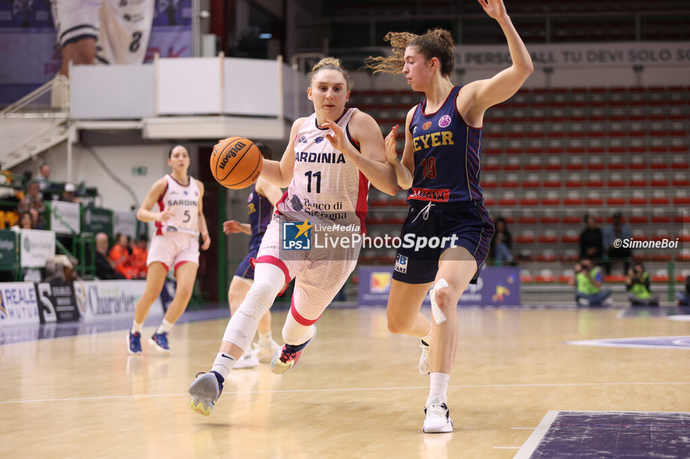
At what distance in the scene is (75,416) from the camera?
14.3ft

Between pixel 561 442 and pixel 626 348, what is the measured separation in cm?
503

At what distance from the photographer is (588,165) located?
22156 millimetres

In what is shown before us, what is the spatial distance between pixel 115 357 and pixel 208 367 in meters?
1.45

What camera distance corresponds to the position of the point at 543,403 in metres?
4.66

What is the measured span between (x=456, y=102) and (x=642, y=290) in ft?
47.2

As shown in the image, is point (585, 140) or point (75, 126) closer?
point (75, 126)

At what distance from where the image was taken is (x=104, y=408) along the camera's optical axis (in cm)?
458

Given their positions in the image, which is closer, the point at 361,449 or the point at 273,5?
the point at 361,449

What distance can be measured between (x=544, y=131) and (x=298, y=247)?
20.1m

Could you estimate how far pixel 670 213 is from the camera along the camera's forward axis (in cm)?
2038

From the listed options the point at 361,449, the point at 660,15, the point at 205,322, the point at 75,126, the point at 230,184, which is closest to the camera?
the point at 361,449

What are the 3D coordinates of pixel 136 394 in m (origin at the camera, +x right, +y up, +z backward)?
(-1.44, -1.14, -5.17)

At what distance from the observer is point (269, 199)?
6.76 metres

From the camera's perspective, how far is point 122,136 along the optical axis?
1903 cm

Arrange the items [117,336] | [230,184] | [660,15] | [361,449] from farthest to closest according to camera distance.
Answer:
1. [660,15]
2. [117,336]
3. [230,184]
4. [361,449]

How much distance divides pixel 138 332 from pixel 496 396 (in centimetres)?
418

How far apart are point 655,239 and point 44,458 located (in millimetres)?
19133

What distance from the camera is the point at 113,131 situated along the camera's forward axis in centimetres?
1873

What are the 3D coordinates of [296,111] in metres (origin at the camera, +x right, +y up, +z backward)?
(-1.24, 3.00, -19.00)

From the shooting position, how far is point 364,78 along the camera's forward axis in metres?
24.6

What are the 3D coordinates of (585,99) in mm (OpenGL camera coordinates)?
(7579, 4102, -23562)

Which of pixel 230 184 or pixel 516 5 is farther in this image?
pixel 516 5
